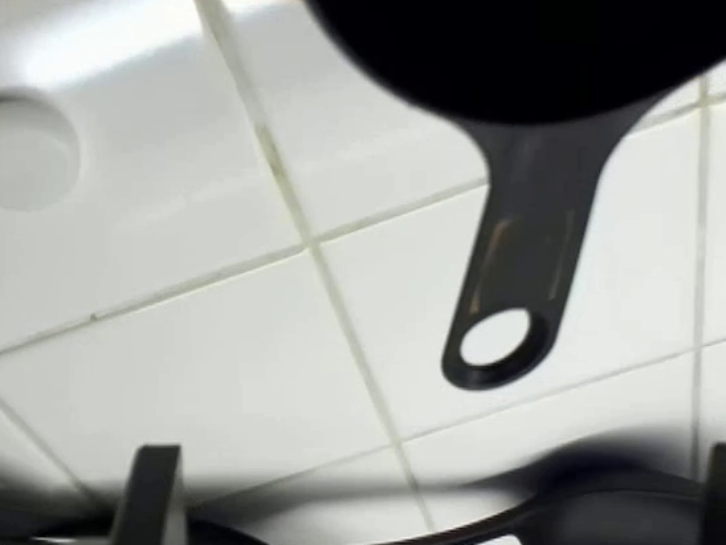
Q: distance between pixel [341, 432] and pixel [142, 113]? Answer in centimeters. 15.5 cm
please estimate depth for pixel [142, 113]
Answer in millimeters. 234 mm
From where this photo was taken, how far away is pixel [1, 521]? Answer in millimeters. 310 mm
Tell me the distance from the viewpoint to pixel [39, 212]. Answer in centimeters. 24.7 cm
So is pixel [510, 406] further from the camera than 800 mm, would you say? No
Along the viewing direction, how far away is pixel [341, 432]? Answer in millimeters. 346 mm
